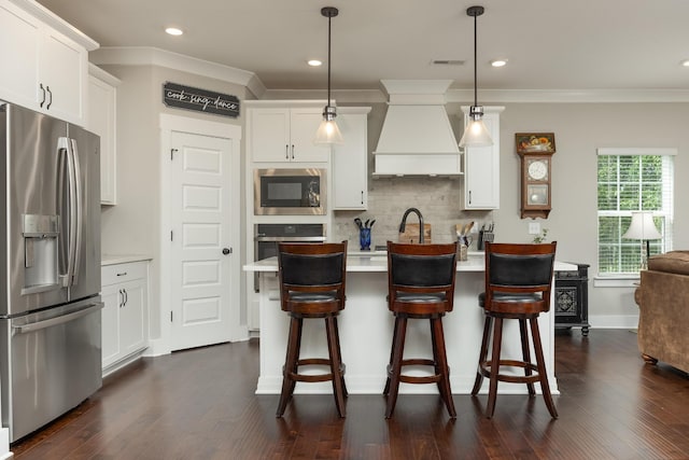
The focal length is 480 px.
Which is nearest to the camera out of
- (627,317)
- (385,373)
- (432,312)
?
(432,312)

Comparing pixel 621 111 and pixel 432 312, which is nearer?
pixel 432 312

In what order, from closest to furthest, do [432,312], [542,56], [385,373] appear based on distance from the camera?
[432,312] < [385,373] < [542,56]

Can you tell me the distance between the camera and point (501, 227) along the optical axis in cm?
543

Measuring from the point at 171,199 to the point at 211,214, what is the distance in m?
0.40

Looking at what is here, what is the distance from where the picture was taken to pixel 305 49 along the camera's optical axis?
165 inches

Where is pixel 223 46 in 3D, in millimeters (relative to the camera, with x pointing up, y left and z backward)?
(1575, 1042, -4133)

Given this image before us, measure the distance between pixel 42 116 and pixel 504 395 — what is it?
10.5ft

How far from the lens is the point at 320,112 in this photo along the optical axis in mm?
4891

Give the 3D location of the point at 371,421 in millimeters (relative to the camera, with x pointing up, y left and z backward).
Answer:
(-1073, -154, -2688)

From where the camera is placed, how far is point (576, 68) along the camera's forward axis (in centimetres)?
467

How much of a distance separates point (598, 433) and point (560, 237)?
129 inches

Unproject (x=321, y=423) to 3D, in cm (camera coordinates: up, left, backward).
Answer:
(-108, 13, -267)

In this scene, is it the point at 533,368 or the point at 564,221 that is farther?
the point at 564,221

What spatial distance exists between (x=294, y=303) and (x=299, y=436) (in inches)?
27.6

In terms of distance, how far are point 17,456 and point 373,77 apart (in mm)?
4178

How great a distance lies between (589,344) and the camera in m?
4.60

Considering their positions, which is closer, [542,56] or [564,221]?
[542,56]

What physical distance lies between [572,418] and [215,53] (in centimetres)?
392

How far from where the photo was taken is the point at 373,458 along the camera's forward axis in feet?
7.38

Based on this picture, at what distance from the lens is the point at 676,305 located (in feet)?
11.5

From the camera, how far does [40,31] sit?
9.29ft

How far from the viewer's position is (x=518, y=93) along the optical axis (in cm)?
542
